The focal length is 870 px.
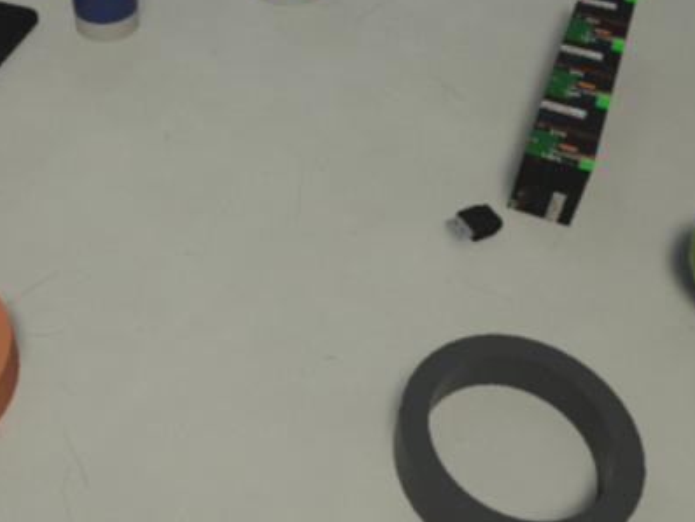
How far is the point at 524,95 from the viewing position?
582 millimetres

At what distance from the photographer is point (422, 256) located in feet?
1.59

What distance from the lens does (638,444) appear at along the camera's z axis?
1.306ft

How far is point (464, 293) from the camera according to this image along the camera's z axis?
47.1 cm

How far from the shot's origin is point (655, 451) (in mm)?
425

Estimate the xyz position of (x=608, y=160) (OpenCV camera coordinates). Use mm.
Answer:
(154, -62, 548)

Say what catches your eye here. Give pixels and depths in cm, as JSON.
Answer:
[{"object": "box", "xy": [575, 104], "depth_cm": 50.8}, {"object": "plug", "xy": [475, 223], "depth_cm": 49.1}]

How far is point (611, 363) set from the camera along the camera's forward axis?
1.486ft

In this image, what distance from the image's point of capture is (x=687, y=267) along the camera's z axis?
49.9 cm

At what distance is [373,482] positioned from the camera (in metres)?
0.40
